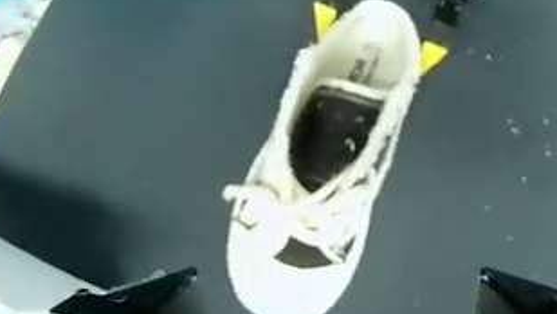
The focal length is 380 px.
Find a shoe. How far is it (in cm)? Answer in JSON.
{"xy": [303, 201], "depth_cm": 22.0}
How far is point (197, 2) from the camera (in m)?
0.367
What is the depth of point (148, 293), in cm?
8.0
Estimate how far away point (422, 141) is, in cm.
31.6
